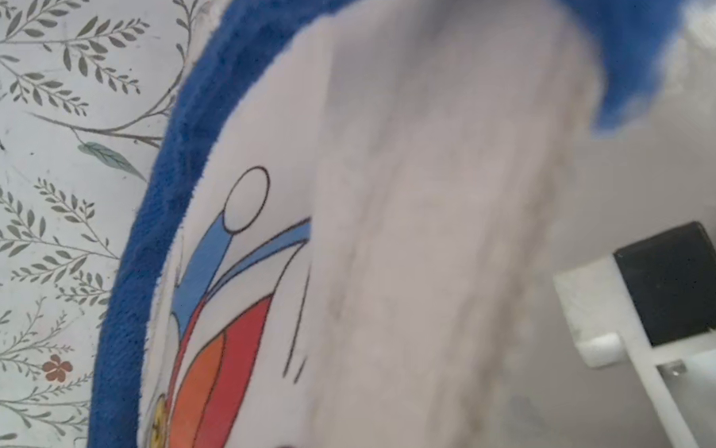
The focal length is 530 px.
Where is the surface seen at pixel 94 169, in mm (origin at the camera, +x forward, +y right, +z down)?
(289, -146, -27)

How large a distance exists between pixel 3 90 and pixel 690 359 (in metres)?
0.33

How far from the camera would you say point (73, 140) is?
0.29 meters

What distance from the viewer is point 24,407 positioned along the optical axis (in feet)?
0.90

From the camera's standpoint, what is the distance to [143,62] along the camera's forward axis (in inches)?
11.74

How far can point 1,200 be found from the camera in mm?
282

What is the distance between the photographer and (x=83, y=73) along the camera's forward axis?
0.29 m

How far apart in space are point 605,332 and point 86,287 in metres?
0.25

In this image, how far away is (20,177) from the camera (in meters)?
0.28

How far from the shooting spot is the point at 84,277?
0.28m

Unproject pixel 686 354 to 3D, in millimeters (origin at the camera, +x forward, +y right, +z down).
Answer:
(147, 89, 34)

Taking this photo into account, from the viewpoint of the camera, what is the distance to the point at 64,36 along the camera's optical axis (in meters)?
0.29

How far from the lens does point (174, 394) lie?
130 mm

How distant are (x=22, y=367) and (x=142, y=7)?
197 millimetres

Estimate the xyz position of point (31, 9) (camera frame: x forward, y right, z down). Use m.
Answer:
(0.293, -0.181, -0.110)
